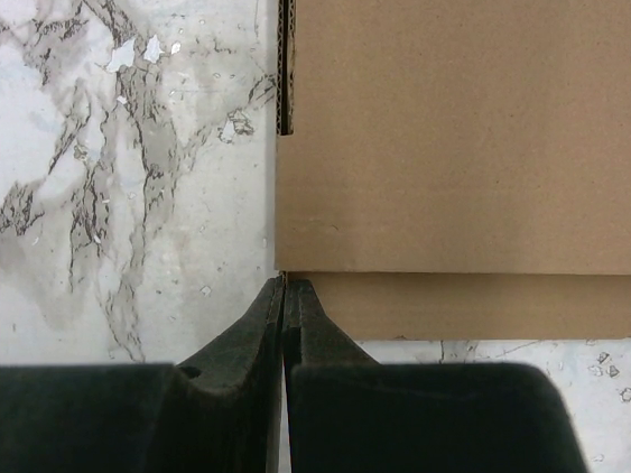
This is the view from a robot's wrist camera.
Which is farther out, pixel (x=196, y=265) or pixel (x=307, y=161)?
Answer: Pixel (x=196, y=265), I'd say.
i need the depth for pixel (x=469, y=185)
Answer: Depth: 0.133m.
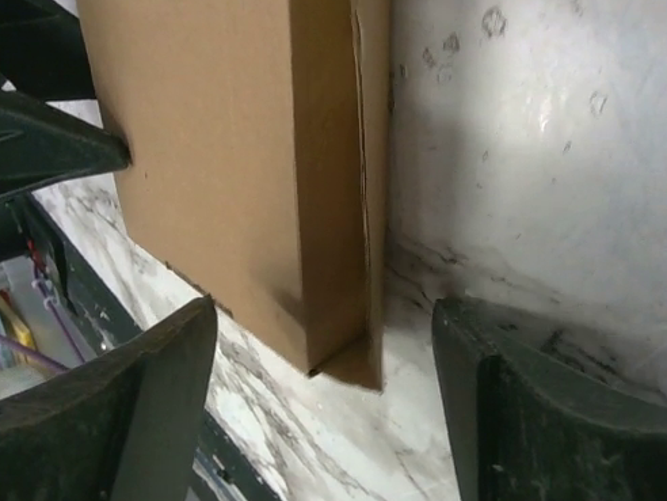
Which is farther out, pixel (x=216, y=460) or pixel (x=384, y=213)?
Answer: Pixel (x=216, y=460), I'd say.
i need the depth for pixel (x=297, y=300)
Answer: Depth: 0.149m.
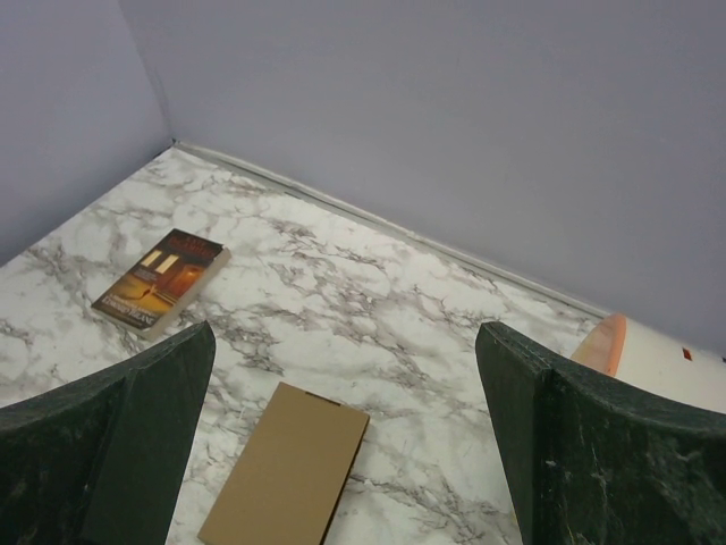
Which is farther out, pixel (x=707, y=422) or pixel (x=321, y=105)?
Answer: Pixel (x=321, y=105), I'd say.
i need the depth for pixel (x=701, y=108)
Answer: Depth: 0.480m.
